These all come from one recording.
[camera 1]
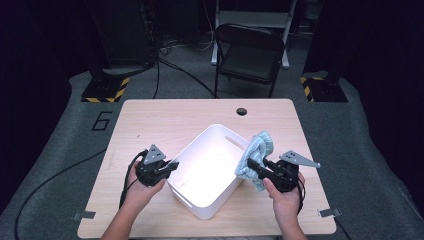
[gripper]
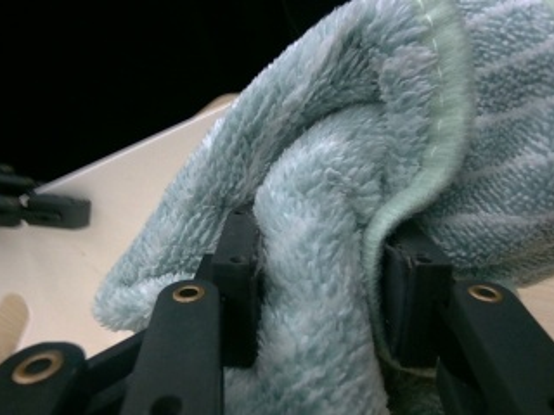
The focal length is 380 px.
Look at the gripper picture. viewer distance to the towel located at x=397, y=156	83 millimeters
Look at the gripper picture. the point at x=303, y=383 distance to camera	74 millimeters
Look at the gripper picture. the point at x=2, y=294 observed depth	246 millimeters
